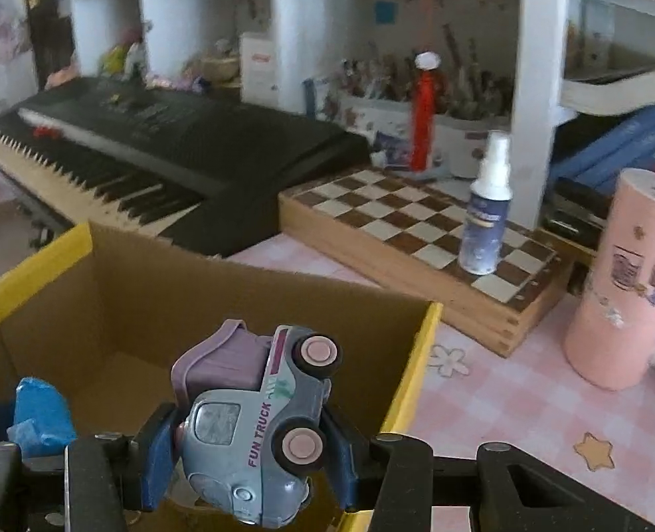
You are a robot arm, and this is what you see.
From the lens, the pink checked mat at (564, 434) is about 32 cm away.
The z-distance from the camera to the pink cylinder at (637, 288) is 31 cm.
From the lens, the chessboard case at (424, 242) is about 44 cm away.
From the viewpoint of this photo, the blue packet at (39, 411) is 17 cm away.
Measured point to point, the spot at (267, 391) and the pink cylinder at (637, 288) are 31 cm apart.
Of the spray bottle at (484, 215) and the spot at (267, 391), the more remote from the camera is the spray bottle at (484, 215).
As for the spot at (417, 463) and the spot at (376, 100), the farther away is the spot at (376, 100).
